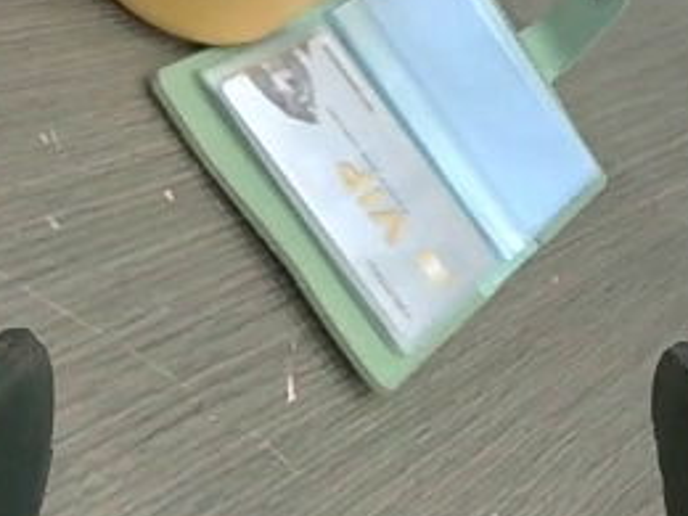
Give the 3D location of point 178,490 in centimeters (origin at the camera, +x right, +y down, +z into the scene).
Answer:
(-3.7, 5.2, 25.9)

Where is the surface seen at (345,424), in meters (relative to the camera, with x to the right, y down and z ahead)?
(0.000, 0.043, 0.297)

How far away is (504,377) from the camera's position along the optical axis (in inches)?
13.45

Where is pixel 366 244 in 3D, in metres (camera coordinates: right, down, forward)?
(0.006, -0.004, 0.313)

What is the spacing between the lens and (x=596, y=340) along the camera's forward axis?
0.377 meters

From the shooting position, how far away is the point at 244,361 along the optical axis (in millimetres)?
285

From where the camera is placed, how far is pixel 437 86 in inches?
13.97

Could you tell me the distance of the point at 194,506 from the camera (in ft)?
0.854

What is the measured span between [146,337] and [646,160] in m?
0.246

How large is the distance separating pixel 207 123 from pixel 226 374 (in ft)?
0.218

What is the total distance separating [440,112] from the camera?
1.151ft

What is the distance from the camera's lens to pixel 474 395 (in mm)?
331

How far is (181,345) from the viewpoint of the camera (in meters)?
0.275

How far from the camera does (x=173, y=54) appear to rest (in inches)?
12.23
